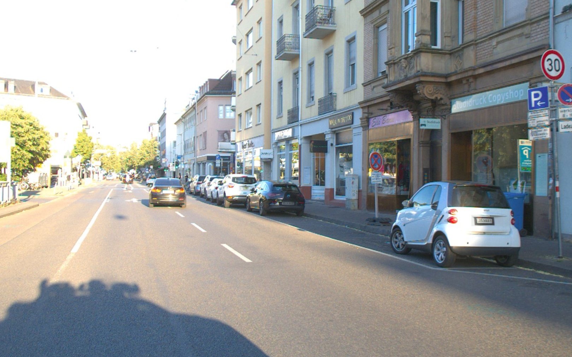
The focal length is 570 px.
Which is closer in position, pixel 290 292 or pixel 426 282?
pixel 290 292

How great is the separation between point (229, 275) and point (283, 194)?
14102 millimetres

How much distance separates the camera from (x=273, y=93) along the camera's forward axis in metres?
40.0

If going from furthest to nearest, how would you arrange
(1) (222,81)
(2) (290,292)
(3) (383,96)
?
(1) (222,81) → (3) (383,96) → (2) (290,292)

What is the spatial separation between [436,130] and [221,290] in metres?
13.7

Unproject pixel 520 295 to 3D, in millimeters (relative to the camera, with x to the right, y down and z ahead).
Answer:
(3247, 1545, 7904)

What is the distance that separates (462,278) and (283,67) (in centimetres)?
2937

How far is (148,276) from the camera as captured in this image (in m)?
8.98

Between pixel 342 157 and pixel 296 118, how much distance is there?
20.3 feet

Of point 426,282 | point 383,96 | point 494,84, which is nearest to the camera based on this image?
point 426,282

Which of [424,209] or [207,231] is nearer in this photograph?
[424,209]

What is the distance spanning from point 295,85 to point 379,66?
12034 millimetres

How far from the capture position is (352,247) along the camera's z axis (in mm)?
13256

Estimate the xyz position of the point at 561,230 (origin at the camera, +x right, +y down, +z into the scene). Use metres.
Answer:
(6.58, 1.18, 13.61)

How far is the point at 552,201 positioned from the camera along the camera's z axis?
13.7 meters

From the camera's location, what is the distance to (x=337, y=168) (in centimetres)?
2893

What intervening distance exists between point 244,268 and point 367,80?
53.9ft

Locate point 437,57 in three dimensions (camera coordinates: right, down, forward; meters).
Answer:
(4.82, -3.68, 18.10)

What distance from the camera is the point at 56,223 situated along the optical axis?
61.6 feet

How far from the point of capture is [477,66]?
16.5 m

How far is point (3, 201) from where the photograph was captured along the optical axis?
26.1 m

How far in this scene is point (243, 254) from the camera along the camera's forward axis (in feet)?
37.9

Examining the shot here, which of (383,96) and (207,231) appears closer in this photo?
(207,231)
